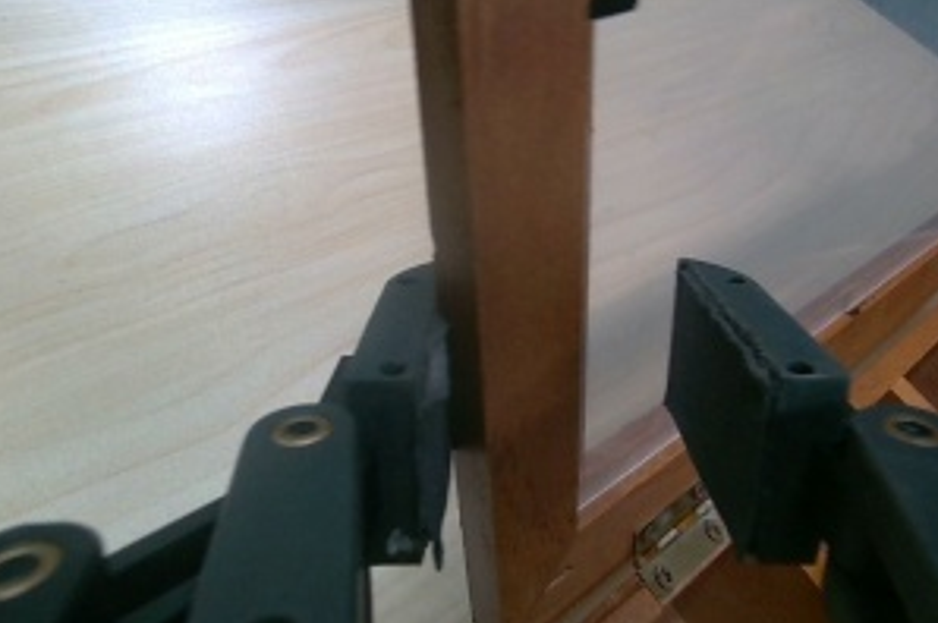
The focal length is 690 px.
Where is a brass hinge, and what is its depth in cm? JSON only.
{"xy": [684, 536], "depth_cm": 12.3}
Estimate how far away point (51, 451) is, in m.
0.156
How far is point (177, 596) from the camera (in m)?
0.063
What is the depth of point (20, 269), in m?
0.181
